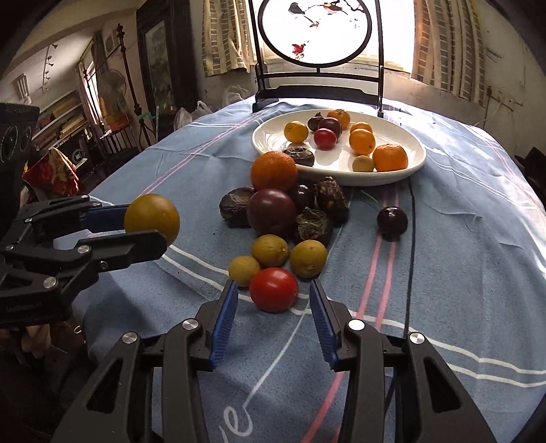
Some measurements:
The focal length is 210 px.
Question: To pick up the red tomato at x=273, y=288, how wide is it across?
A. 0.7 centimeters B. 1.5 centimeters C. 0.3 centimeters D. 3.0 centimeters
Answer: D

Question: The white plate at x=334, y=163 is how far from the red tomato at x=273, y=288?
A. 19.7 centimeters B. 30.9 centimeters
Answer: A

